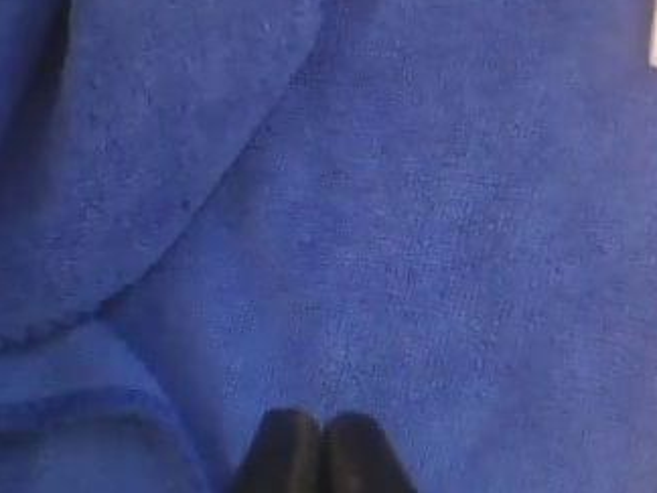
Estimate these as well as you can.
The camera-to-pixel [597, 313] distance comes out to one hundred sixty-four millimetres.
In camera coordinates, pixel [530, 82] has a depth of one hundred sixty-nine millimetres.
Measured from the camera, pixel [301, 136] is one hundred eighty-five millimetres away.
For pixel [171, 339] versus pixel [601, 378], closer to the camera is pixel [601, 378].
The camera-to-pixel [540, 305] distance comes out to one hundred sixty-seven millimetres.
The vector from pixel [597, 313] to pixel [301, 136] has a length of sixty-two millimetres.
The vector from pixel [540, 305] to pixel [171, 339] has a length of sixty-nine millimetres.
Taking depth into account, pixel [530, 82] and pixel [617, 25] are sixteen millimetres apart.
